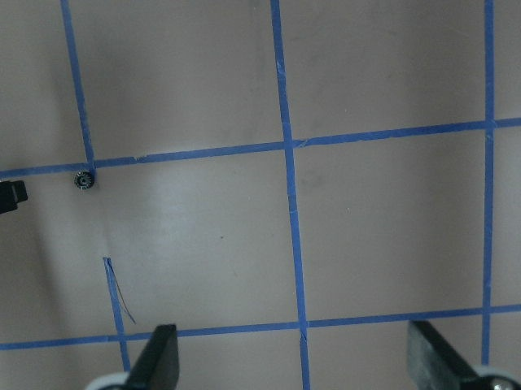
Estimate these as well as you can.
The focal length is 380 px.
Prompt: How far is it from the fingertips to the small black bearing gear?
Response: approx. 0.393m

